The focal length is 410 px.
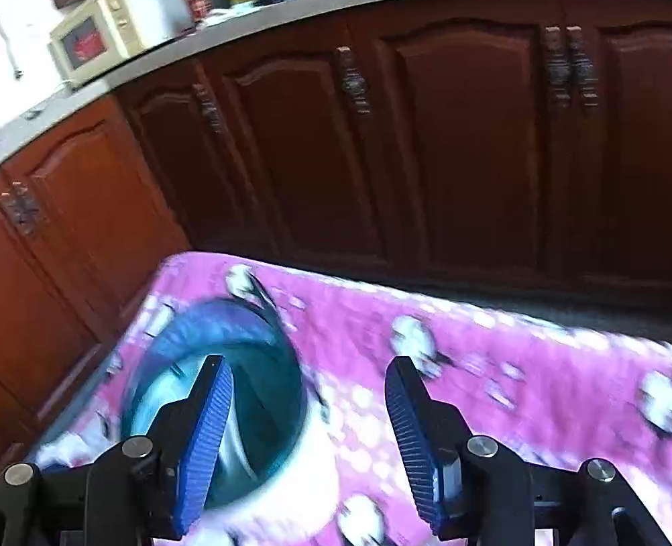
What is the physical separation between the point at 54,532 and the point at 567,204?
2.904 feet

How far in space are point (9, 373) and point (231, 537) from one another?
100.2cm

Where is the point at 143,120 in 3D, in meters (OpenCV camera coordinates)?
(-0.562, -0.451, 1.064)

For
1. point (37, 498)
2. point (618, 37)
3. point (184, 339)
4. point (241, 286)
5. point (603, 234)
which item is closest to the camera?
point (37, 498)

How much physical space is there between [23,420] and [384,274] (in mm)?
1124

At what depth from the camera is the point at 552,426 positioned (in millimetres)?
238

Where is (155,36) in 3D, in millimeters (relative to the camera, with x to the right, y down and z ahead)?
(-585, -786, 1113)

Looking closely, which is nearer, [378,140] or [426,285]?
[378,140]

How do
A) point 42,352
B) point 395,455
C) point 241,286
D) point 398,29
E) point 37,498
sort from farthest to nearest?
point 42,352 > point 398,29 > point 241,286 > point 395,455 > point 37,498

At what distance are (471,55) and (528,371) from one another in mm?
594

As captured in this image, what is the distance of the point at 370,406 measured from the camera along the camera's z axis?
30.7 cm

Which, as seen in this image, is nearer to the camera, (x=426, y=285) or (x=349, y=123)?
(x=349, y=123)

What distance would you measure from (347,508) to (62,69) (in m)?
1.759

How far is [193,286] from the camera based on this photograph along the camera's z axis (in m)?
0.430

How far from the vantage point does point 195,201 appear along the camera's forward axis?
48.23 inches

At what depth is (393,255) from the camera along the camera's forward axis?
1.053m

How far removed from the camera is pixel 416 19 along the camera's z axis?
2.034ft

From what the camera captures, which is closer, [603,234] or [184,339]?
[184,339]

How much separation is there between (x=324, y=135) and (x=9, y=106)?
1263mm

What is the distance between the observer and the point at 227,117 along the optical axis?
0.947m

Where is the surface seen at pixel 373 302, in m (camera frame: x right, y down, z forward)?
(0.030, 0.023, 0.331)

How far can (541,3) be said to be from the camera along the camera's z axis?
1.667 feet

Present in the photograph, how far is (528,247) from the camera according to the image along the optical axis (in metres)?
0.857
